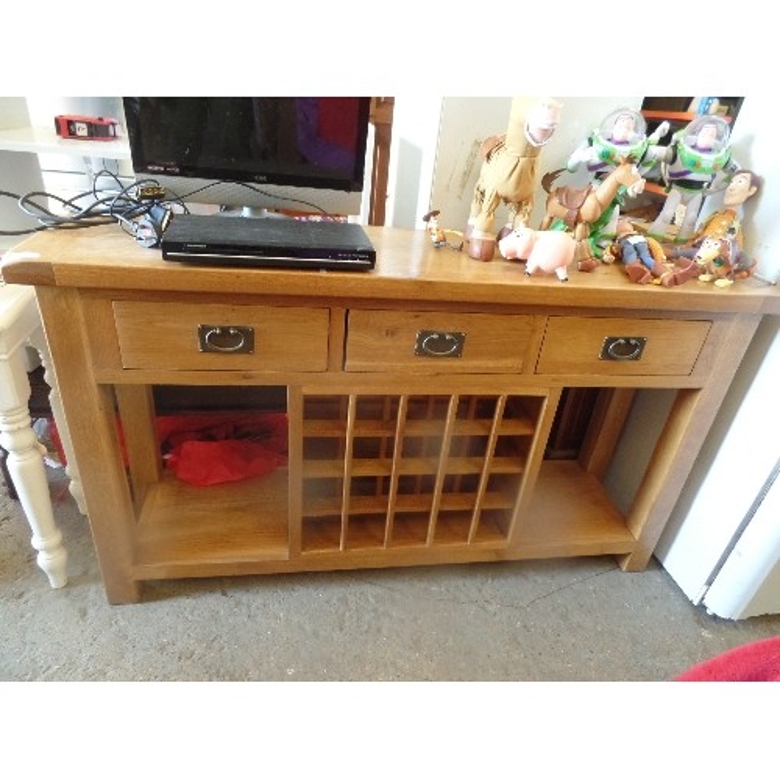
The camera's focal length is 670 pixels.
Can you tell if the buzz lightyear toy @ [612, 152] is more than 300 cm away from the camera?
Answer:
no
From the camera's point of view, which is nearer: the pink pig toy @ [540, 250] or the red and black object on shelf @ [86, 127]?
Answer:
pink pig toy
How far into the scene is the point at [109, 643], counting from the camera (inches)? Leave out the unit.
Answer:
59.7
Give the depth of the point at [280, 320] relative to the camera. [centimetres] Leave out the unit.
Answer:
132.0
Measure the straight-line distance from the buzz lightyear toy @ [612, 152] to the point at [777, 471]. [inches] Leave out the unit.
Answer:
32.2
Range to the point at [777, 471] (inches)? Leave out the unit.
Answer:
60.0
